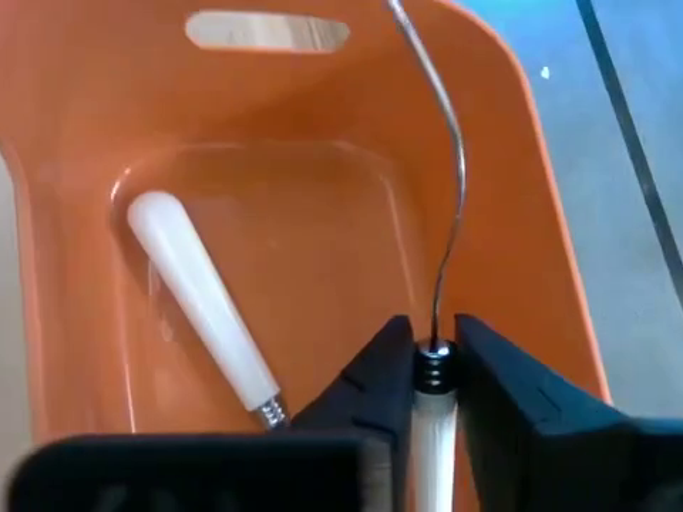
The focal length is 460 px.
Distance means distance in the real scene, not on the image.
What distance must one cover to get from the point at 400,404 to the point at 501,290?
10.1 centimetres

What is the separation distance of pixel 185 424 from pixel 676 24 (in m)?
2.242

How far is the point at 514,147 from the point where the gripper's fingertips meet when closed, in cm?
7.1

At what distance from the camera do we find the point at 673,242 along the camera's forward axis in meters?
1.429

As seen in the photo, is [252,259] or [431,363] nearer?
[431,363]

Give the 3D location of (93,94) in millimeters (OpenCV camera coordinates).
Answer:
(-67, -44, 132)

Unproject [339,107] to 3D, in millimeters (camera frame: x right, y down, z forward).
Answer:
(0, -55, 173)

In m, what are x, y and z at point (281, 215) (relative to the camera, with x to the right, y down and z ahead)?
(-0.023, -0.016, 0.188)

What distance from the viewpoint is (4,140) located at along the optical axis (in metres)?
0.115

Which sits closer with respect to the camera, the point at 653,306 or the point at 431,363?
the point at 431,363

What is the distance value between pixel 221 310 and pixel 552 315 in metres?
0.109

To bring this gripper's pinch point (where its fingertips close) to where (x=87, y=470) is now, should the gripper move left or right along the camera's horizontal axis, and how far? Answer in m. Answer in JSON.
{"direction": "left", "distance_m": 0.042}

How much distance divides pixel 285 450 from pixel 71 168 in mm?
140

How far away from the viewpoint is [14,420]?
156 mm

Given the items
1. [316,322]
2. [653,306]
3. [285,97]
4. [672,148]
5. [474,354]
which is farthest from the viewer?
[672,148]

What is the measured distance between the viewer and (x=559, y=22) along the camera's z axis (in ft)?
4.881

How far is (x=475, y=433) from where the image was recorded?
8.1 cm

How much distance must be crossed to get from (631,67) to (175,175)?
1.860 m

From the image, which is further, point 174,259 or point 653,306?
point 653,306

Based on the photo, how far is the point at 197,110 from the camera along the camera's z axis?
0.526 feet

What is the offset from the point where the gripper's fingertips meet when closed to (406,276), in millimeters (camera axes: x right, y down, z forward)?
(6, -10, 88)

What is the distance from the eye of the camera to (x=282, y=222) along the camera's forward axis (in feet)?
0.615

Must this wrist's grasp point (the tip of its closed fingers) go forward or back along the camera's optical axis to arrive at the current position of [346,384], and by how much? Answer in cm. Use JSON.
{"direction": "back", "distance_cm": 3.6}

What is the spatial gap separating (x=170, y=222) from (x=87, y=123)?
0.133ft

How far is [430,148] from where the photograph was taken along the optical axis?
17.5cm

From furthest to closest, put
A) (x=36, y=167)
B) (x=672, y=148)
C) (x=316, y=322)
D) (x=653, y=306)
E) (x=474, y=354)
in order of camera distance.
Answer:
(x=672, y=148), (x=653, y=306), (x=316, y=322), (x=36, y=167), (x=474, y=354)

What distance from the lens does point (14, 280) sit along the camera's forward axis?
16.4 cm
